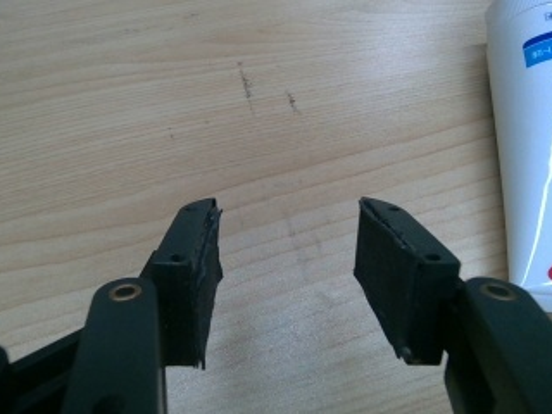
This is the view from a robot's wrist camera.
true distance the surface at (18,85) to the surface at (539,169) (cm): 25.7
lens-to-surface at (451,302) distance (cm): 7.5
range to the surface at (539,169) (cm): 14.4
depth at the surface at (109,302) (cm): 6.3
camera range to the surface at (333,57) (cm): 21.0
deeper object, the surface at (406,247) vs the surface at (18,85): surface at (18,85)
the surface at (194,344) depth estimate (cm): 7.4
